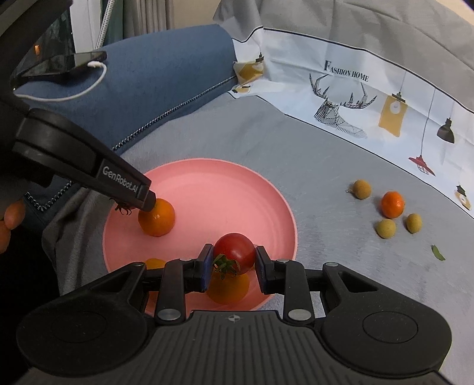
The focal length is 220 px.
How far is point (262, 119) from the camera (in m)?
0.408
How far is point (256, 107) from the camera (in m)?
0.433
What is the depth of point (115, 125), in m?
0.264
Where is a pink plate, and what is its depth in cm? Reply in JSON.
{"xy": [216, 198], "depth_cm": 26.5}
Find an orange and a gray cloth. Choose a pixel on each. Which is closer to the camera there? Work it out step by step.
Orange: at (157, 222), depth ≈ 21.5 cm
Gray cloth: at (313, 166), depth ≈ 33.4 cm
Compare the depths: 21.5 < 33.4
Closer: orange
